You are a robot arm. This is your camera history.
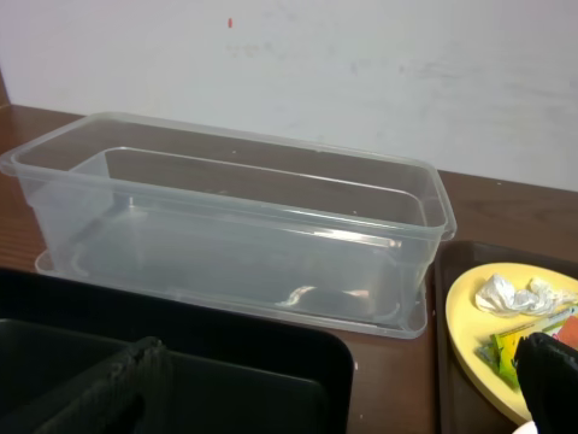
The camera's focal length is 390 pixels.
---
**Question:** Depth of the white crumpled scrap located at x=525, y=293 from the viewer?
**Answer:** 34.5 centimeters.

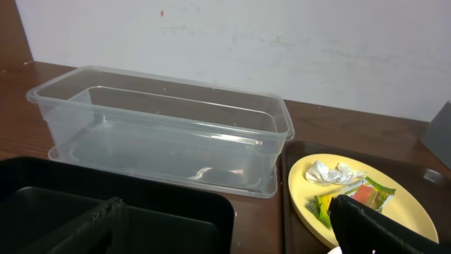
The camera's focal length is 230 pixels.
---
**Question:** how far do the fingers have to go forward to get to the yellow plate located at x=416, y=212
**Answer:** 15.3 centimeters.

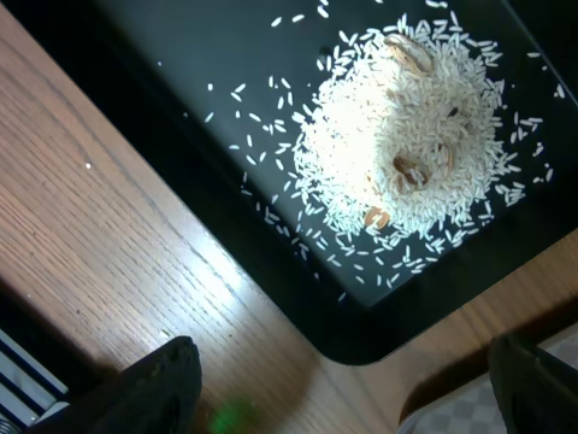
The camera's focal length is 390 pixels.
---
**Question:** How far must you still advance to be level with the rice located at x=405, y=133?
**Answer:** 12.2 centimeters.

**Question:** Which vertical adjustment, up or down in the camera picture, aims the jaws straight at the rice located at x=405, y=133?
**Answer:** Up.

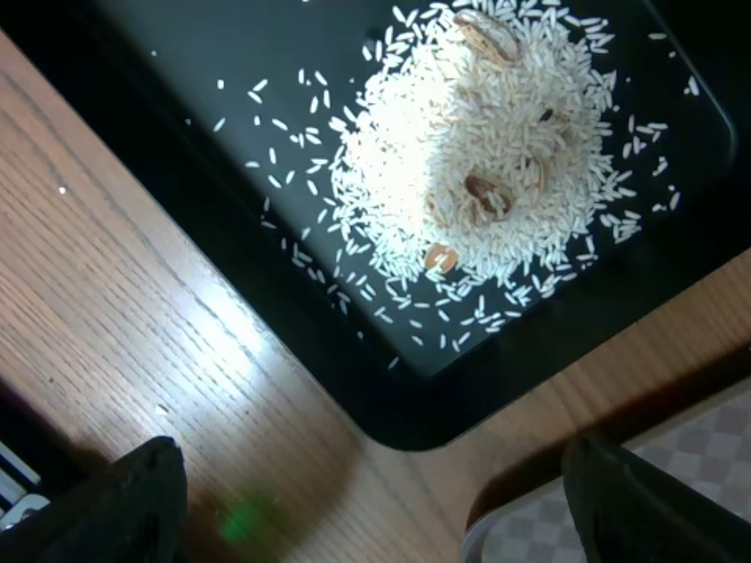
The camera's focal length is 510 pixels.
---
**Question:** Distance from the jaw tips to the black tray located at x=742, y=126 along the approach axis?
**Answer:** 11.8 centimeters.

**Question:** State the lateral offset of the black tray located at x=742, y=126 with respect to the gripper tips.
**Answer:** Right: 13.5 centimeters.

